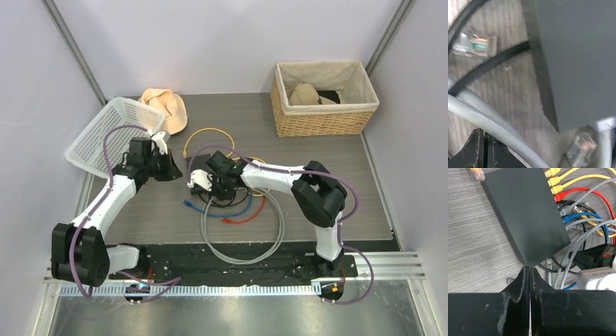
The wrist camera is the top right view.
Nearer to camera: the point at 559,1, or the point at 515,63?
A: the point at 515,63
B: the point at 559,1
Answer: B
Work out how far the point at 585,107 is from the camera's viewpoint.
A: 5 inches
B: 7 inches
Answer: A
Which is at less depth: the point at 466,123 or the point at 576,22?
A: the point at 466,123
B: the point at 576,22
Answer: B
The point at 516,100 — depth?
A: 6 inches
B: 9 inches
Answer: A
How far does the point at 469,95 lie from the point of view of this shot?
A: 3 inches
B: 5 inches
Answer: B
